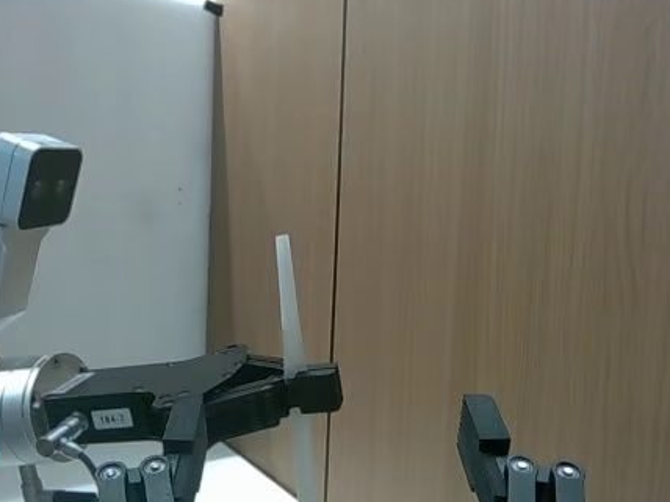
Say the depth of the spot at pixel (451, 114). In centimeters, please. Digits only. 53.5
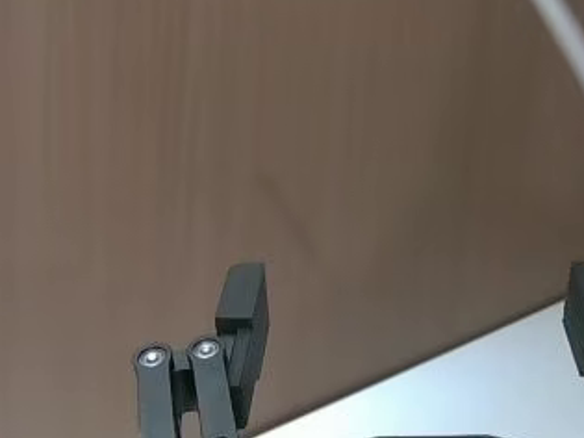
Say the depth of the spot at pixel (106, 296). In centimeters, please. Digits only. 44.6
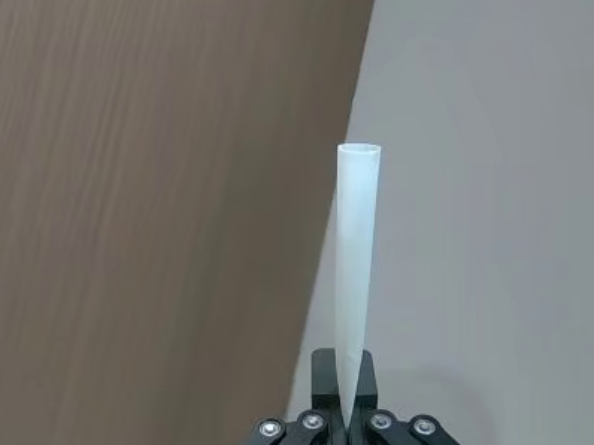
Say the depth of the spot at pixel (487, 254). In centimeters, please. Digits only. 68.4
